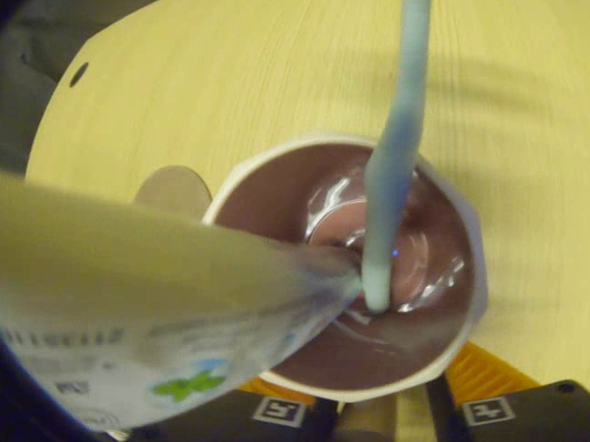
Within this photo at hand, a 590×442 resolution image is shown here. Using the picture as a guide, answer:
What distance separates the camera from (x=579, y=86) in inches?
4.33

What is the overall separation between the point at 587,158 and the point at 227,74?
0.905ft

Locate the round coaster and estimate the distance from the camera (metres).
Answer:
(172, 188), 0.204 metres

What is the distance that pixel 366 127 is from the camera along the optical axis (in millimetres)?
165

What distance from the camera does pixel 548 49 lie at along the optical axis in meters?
0.12

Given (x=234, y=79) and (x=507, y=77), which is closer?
(x=507, y=77)

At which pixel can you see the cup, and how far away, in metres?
[258, 206], 0.092 metres

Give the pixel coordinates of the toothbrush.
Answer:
(399,120)

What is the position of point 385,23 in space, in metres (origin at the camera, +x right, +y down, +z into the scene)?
(0.055, -0.172, 0.167)

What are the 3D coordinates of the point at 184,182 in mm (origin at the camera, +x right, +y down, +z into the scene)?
(-83, -29, 201)

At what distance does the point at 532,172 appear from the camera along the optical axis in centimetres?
12.6

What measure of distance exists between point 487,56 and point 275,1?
206mm

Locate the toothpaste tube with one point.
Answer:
[149,293]

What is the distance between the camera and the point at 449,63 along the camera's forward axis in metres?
0.15

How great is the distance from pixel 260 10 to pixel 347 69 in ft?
0.45

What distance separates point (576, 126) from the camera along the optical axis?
0.371ft

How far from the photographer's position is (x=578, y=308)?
0.352 feet

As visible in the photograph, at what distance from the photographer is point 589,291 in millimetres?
105

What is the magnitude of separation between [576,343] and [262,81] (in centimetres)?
30.4

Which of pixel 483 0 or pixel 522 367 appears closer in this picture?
pixel 522 367

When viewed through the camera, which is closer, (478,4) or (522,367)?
(522,367)
